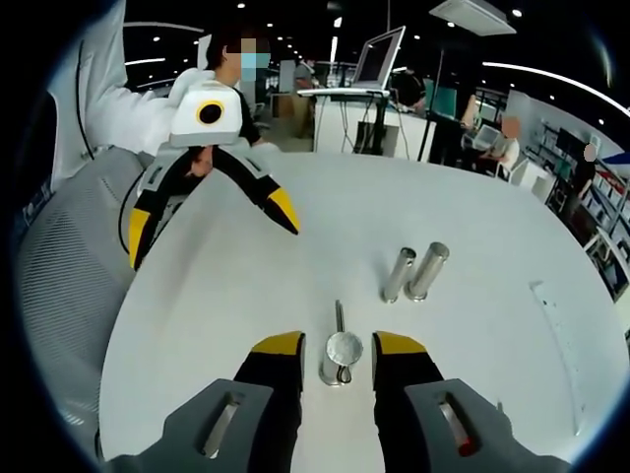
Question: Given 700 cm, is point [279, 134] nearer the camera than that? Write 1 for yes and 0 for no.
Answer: 1

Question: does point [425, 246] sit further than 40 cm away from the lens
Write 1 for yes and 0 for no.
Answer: 0

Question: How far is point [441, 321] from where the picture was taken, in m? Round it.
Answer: I'd say 0.17 m.

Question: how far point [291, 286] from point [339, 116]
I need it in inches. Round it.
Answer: It comes to 65 in.

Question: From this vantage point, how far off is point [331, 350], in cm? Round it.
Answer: The depth is 10 cm.

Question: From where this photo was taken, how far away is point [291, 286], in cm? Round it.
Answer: The camera is 20 cm from point [291, 286].

